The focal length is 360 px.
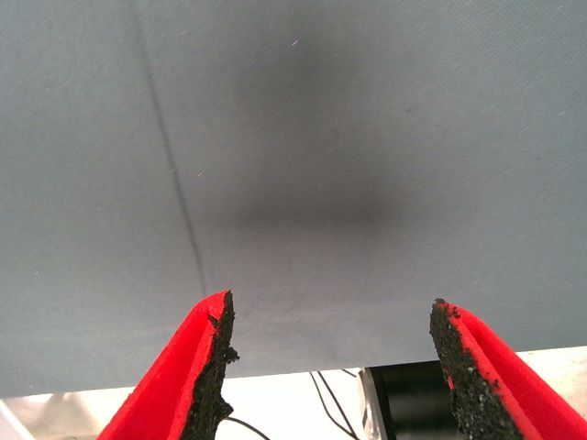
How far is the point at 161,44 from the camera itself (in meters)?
0.140

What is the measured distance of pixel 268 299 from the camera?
0.705 ft

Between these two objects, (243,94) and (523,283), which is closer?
(243,94)

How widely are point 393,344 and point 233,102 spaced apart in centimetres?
18.6

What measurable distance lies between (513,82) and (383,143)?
0.062 metres

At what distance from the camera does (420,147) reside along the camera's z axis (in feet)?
0.561

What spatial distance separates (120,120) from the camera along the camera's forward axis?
154 millimetres

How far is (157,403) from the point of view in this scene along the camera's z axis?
2.52 inches

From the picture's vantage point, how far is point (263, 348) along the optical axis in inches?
9.38

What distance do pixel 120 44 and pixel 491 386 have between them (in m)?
0.164

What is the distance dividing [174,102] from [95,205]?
0.222 ft

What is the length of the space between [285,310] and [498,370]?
15.8 cm

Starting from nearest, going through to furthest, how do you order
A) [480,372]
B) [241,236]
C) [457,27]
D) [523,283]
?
[480,372] → [457,27] → [241,236] → [523,283]

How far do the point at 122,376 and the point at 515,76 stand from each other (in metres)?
0.288

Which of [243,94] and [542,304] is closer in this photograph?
[243,94]

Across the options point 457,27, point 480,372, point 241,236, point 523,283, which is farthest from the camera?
point 523,283

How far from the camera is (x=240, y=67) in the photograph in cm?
14.7

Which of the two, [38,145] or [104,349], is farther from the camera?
[104,349]

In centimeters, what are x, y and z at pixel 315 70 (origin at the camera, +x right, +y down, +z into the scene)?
(0.7, -6.5, 15.0)

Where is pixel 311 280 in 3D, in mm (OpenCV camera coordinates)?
(7, 32, 210)

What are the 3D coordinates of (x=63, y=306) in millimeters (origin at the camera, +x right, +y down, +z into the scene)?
(-138, 48, 207)

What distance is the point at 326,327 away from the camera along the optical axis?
231 millimetres

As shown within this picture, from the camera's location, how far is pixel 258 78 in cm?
15.0
